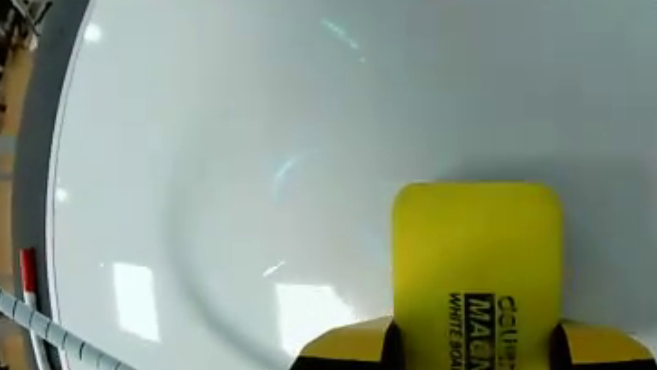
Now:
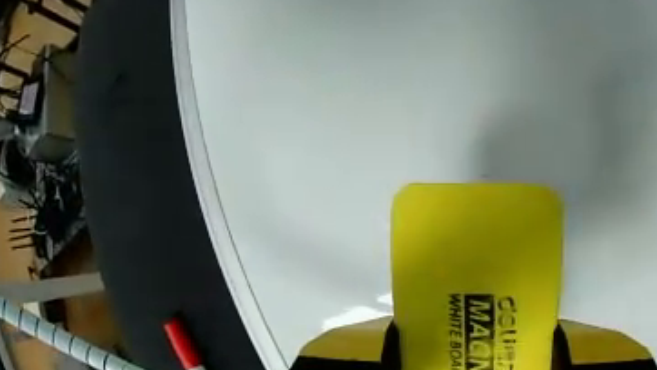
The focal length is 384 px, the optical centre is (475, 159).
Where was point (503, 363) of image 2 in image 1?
moved
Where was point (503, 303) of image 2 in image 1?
moved
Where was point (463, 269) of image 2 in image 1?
moved
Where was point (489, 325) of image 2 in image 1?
moved
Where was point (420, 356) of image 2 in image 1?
moved
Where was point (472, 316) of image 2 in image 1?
moved
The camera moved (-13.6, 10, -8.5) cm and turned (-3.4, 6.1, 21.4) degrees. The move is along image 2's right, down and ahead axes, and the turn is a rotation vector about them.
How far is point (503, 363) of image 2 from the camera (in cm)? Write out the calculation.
Match in image 1: it moved, so can't triangulate
Depth ~ 9.2 cm
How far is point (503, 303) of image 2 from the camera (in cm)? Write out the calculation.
Match in image 1: it moved, so can't triangulate
Depth ~ 9.5 cm
